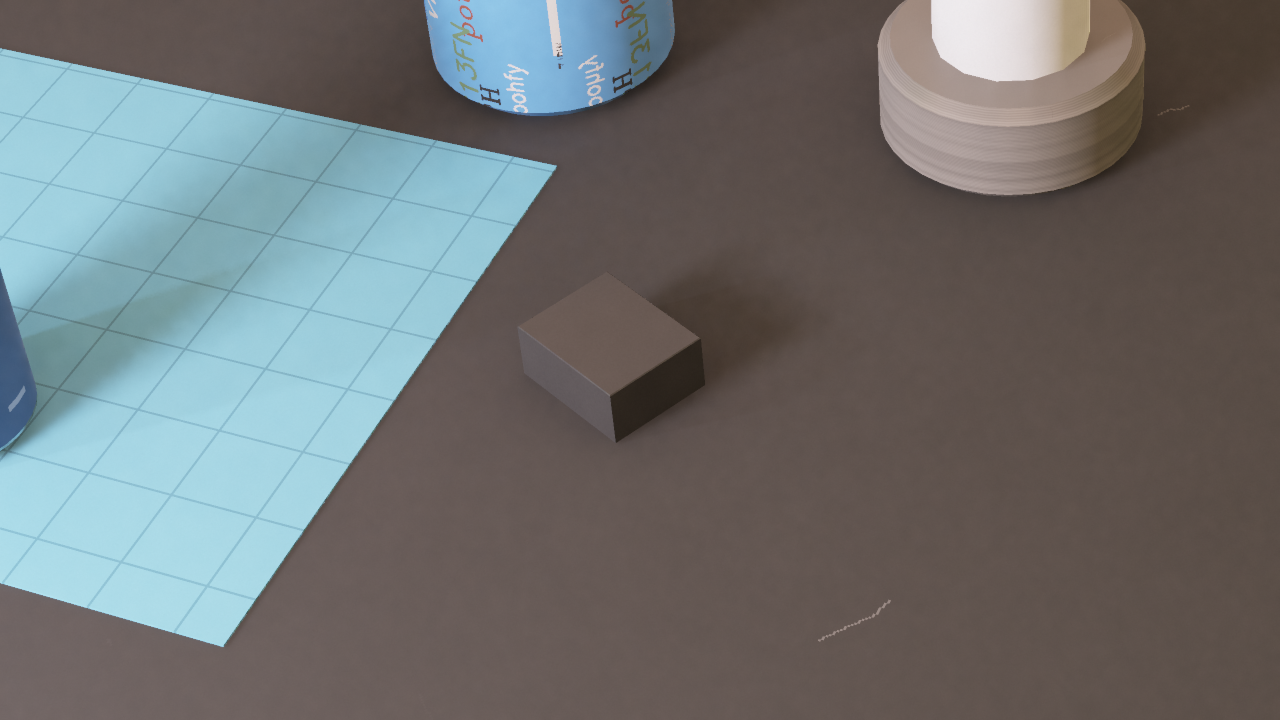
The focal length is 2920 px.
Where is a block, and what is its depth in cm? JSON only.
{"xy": [611, 356], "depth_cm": 85.0}
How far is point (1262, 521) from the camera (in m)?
0.81
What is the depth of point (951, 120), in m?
0.90
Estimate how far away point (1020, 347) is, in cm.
86.7
